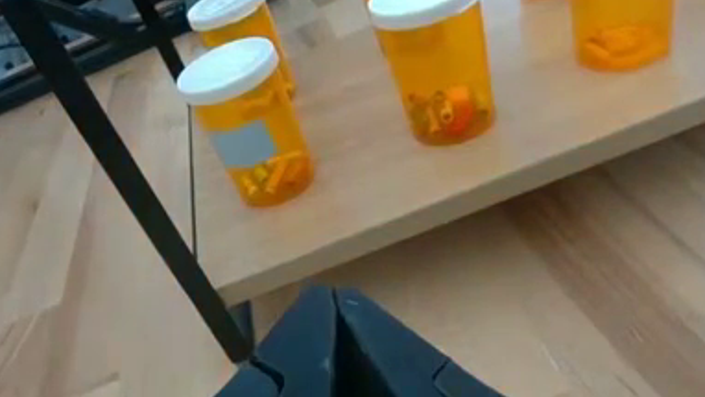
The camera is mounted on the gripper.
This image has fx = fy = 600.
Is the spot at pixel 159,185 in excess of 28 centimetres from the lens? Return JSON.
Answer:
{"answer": true}
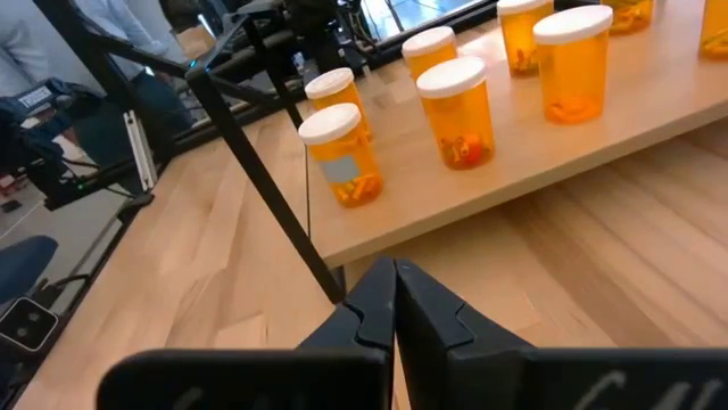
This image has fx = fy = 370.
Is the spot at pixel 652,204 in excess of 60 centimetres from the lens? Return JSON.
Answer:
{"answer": false}
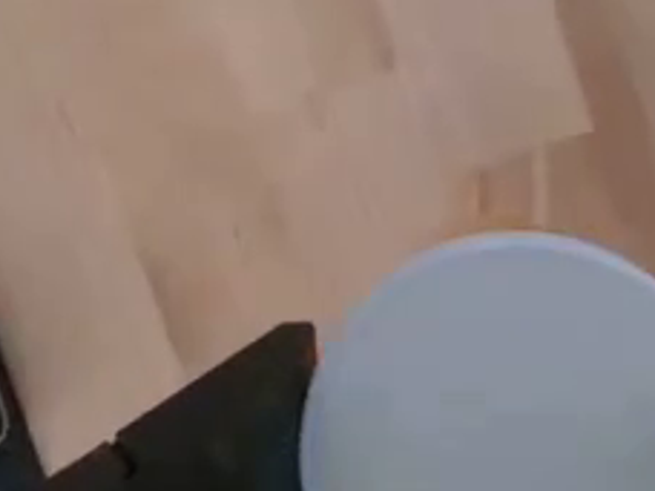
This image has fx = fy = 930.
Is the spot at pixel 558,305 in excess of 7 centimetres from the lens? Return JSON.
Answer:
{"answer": true}
